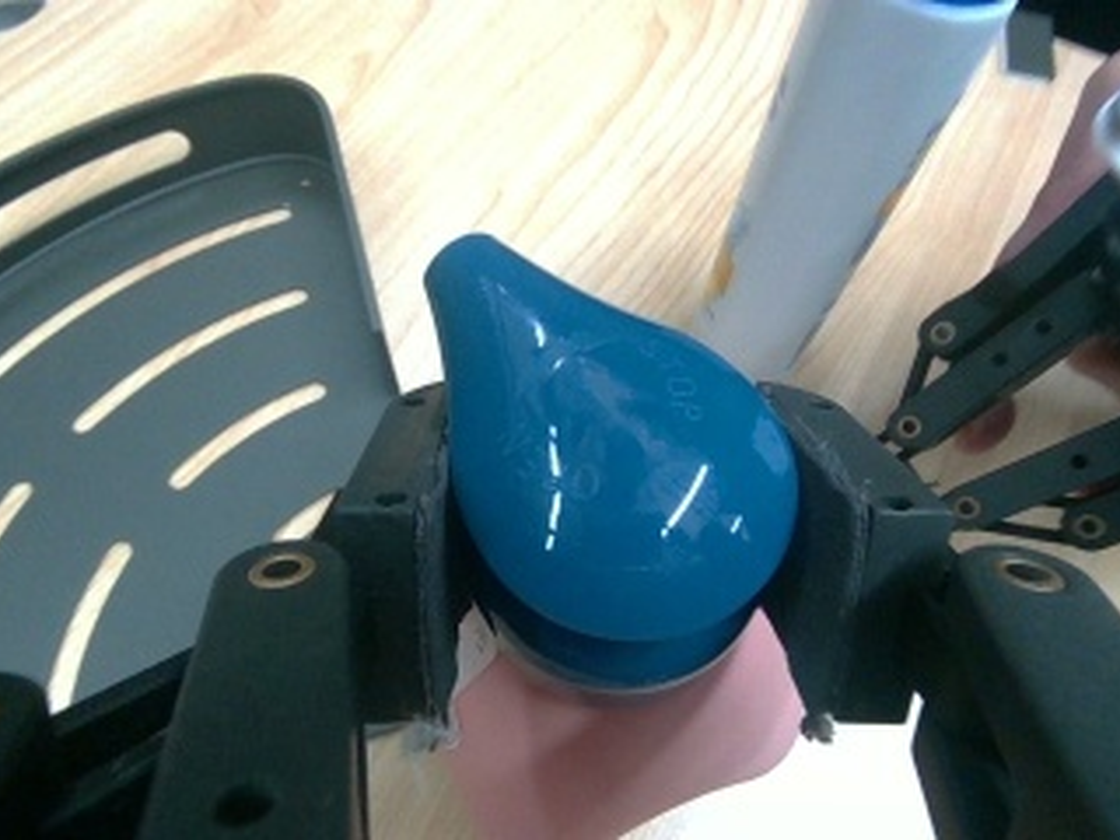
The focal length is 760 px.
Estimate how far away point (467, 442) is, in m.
0.088
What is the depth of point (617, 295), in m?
0.278
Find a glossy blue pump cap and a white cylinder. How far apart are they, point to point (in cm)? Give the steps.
Glossy blue pump cap: pixel (624, 467), depth ≈ 8.1 cm
White cylinder: pixel (887, 54), depth ≈ 14.0 cm
Offset across the image ≈ 9.2 cm
Depth offset = 14.0 - 8.1 = 5.9 cm
Distance = √(offset across the image² + depth offset²) = √(9.2² + 5.9²) = 10.9 cm
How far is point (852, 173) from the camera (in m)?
0.163
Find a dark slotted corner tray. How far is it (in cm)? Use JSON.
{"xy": [40, 505], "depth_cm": 23.2}
